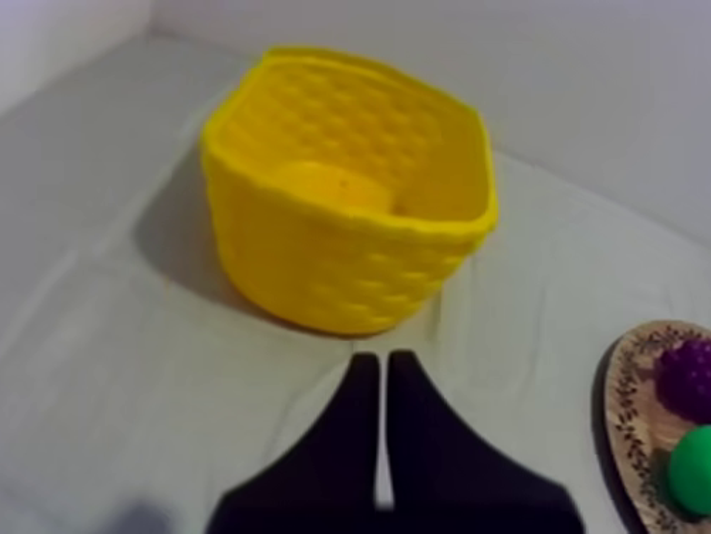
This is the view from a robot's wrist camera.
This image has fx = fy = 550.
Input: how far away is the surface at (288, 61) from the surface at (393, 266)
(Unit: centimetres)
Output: 22.7 centimetres.
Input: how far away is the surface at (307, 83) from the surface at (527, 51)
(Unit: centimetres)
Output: 31.7 centimetres.
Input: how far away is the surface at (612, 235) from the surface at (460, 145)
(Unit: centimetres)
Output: 29.5 centimetres.
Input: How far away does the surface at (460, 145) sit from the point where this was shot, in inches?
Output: 18.5 inches.
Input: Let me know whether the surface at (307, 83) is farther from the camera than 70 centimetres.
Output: No.
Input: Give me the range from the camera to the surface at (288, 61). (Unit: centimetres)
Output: 44.9 centimetres.
